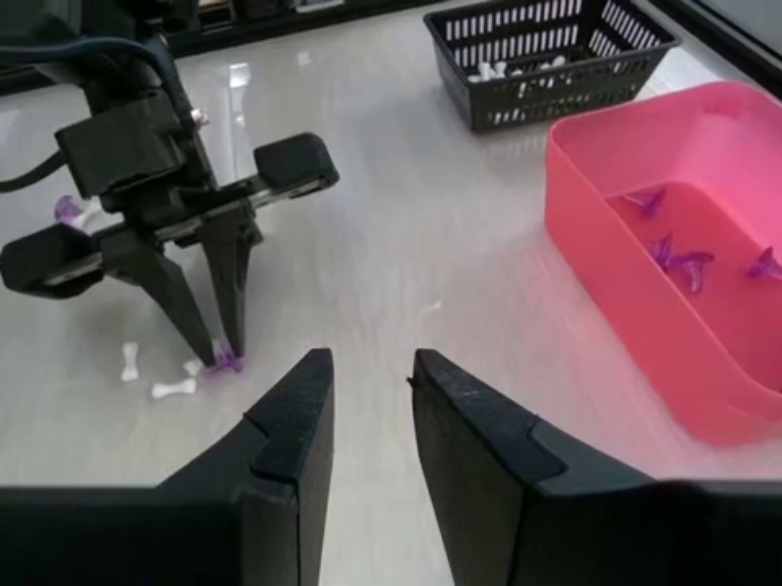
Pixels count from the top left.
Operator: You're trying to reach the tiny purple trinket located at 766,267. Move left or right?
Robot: right
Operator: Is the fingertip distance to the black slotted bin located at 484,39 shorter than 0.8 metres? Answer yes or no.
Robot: yes
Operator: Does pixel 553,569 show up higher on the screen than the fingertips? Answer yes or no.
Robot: no
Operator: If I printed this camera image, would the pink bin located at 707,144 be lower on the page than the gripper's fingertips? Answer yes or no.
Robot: no
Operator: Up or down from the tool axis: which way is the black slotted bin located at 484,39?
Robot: up
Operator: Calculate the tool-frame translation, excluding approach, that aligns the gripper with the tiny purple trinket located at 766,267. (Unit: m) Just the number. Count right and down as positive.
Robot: [0.230, 0.034]
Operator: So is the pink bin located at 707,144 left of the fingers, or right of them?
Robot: right
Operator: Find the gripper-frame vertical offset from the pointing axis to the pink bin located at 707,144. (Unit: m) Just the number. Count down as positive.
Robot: -0.028
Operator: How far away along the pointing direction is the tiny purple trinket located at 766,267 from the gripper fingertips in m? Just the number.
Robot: 0.184
